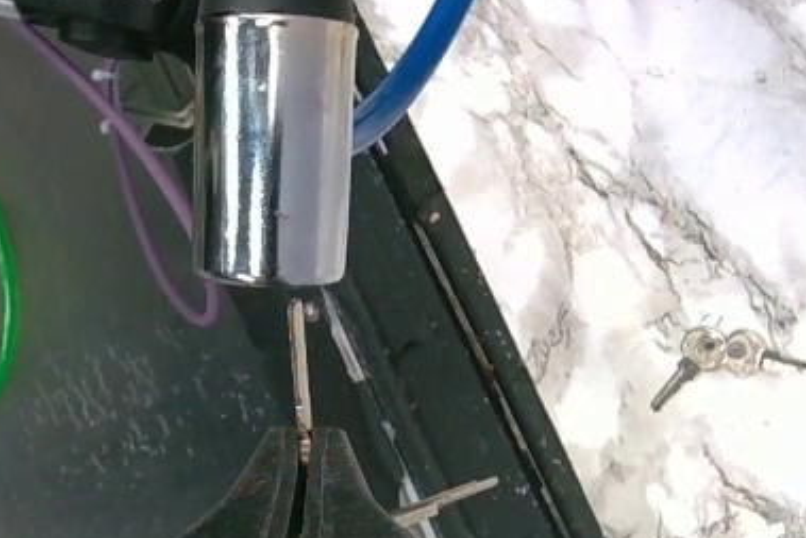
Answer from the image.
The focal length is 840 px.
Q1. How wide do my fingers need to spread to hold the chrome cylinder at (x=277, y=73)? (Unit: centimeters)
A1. About 2.3 cm

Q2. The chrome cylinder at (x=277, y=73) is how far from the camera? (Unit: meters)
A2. About 0.119 m

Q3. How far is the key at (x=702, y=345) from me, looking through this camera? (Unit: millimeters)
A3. About 368 mm

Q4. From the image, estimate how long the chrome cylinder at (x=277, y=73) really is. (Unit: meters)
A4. About 0.038 m

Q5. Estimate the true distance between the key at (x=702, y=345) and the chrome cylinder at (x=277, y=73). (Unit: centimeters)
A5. About 30.3 cm

